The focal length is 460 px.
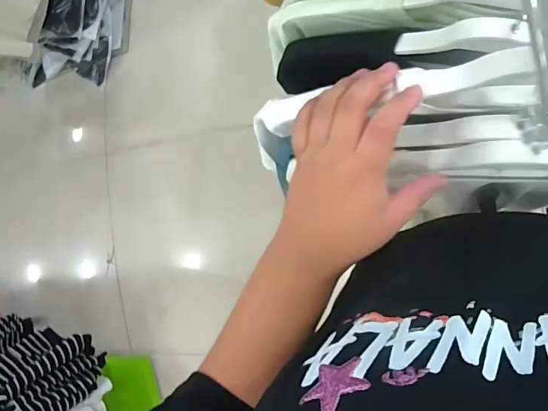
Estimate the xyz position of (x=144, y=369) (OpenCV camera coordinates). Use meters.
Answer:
(-0.603, 0.692, 1.900)

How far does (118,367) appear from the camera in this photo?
1945mm

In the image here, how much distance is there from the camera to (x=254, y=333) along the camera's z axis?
0.371 m

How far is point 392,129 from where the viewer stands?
0.319m

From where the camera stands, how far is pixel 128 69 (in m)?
1.861

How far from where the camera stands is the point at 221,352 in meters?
0.380

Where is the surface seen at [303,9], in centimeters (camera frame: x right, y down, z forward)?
(2.1, -20.9, 46.6)

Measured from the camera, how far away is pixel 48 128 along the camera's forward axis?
6.442 feet

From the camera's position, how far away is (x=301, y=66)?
0.523m

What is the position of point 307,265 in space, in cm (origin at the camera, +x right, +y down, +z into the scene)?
(2.6, 4.7, 36.4)

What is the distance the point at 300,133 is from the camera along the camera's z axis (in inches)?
14.45

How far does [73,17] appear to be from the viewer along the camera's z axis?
61.46 inches
